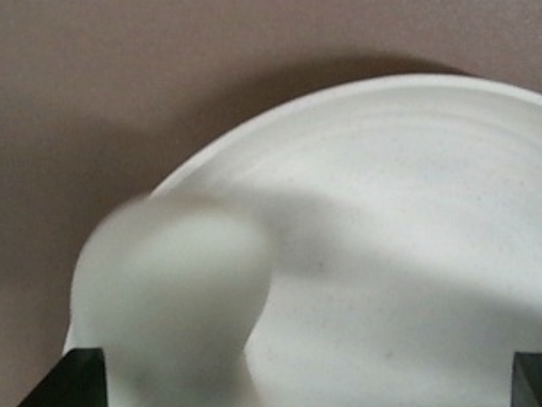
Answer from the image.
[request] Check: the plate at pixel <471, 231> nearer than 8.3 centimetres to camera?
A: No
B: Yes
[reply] A: No
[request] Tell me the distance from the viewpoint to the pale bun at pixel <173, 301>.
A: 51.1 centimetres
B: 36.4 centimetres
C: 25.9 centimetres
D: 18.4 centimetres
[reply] D: 18.4 centimetres
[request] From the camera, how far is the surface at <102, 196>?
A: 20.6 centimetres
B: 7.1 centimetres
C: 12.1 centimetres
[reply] A: 20.6 centimetres
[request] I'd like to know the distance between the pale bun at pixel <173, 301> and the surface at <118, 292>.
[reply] 1.5 centimetres
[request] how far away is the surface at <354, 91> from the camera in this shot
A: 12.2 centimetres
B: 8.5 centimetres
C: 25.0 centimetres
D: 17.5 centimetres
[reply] D: 17.5 centimetres
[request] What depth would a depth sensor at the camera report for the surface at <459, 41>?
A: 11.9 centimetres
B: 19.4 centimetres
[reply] B: 19.4 centimetres
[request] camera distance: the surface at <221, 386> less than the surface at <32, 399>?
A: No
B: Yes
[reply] A: No
